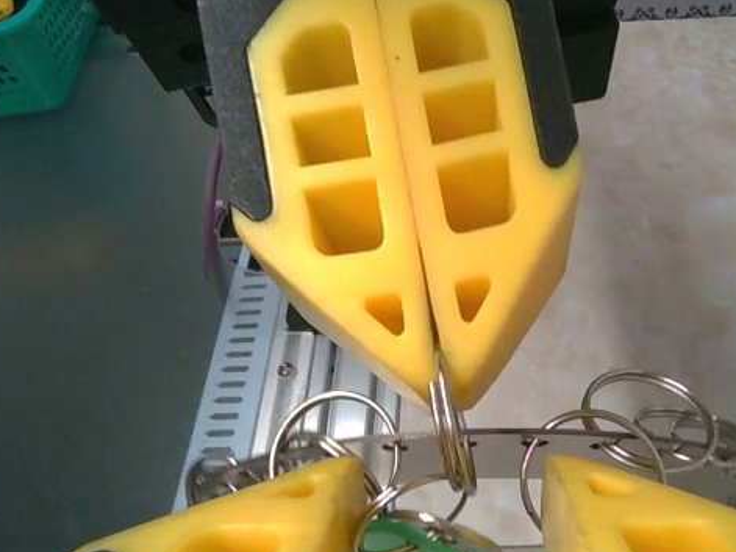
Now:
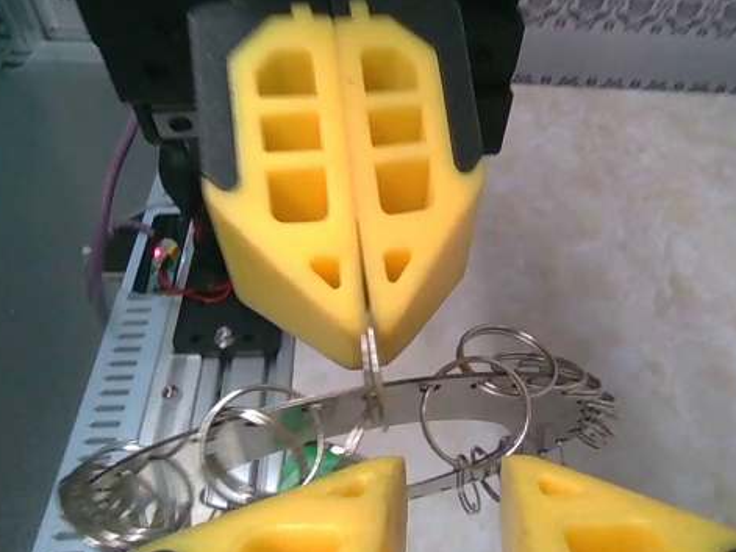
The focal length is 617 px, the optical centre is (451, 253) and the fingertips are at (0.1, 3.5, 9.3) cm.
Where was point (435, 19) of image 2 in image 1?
out of view
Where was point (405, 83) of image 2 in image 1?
[471, 51]
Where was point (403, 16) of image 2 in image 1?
out of view
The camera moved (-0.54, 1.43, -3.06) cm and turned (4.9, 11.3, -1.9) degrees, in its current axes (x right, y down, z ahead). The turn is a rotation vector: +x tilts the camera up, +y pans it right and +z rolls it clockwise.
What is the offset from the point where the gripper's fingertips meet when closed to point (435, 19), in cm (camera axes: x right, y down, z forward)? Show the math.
Match in image 1: out of view, so can't triangulate
Depth by eye ≈ 12.2 cm
Right of the camera = (x - centre x) × depth / focal length = (435 - 451) × 12.2 / 617 = -0.3 cm
Down from the camera = (y - centre y) × depth / focal length = (19 - 253) × 12.2 / 617 = -4.6 cm
From the fingertips = (right, down, depth) - fingertips = (-0.3, -4.6, 12.2) - (0.1, 3.5, 9.3) = (-0.4, -8.1, 2.9) cm
If I closed now, would that point be between the fingertips? no
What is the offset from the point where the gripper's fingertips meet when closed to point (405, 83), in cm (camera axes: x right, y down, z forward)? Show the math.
Match in image 1: (471, 51)
Lens distortion: small
Without the rotation = (471, 51) rotated by (-4.9, -11.3, 1.9) degrees = (355, 105)
Shift in x = 355 - 405 = -50 px
Pixels from centre = 355 - 451 = -96 px
Depth = (focal length × move right - pixels from centre × move ahead) / shift = (617 × (-0.54) - (-96) × (-3.06)) / (-50) = (-333.18 - 293.76) / (-50) = -626.94 / (-50) = 12.5 cm
Right of the camera = (x - centre x) × depth / focal length = (405 - 451) × 12.5 / 617 = -0.9 cm
Down from the camera = (y - centre y) × depth / focal length = (83 - 253) × 12.5 / 617 = -3.4 cm
From the fingertips = (right, down, depth) - fingertips = (-0.9, -3.4, 12.5) - (0.1, 3.5, 9.3) = (-1.0, -6.9, 3.2) cm
If I closed now, would that point be between the fingertips? no
